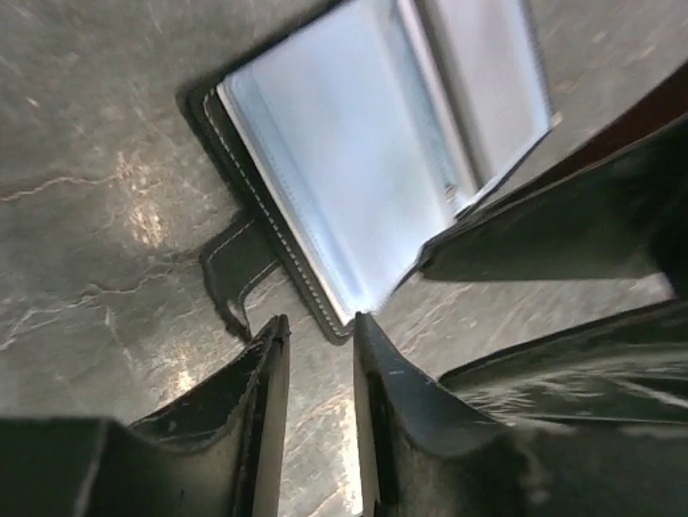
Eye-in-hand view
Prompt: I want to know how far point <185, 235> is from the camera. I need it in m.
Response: around 0.154 m

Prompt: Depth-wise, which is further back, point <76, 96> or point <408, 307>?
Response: point <408, 307>

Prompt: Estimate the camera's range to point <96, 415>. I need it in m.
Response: around 0.146 m

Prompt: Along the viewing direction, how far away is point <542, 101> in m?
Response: around 0.250 m

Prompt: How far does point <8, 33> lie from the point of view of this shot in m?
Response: around 0.119 m

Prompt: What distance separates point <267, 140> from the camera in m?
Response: around 0.159 m

